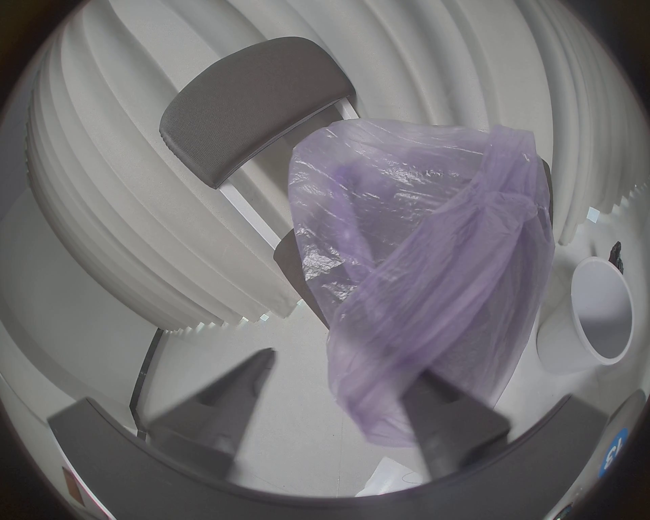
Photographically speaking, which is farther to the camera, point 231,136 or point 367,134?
point 231,136

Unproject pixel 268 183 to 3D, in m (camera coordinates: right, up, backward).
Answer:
(-0.151, 0.206, -0.437)

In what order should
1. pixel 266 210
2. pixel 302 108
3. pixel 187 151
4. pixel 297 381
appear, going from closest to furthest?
pixel 187 151, pixel 302 108, pixel 266 210, pixel 297 381

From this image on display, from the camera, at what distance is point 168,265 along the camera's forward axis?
1.964 feet

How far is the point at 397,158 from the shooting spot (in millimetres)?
186

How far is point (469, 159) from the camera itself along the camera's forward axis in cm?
16.0

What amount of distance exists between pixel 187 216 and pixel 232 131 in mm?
358

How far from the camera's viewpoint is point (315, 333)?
687mm

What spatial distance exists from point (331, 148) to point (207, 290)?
2.606ft

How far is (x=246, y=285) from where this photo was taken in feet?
2.141

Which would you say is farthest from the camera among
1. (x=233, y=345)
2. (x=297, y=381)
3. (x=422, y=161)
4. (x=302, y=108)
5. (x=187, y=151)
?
(x=233, y=345)

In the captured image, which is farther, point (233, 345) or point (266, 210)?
point (233, 345)

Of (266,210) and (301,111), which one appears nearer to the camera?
(301,111)

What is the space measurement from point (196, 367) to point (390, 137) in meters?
1.490

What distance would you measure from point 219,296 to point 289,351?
411mm

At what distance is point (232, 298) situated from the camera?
0.753 metres

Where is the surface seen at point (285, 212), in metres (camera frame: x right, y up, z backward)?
(-0.115, 0.144, -0.506)

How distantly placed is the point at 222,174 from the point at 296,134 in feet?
0.644

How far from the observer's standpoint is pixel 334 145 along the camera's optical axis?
0.199 metres

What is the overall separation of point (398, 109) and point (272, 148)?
294 millimetres

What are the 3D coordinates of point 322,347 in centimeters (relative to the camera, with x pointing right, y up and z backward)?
(-0.8, -33.2, -63.3)

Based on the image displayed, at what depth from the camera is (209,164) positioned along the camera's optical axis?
24.2cm

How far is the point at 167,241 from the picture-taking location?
503 mm
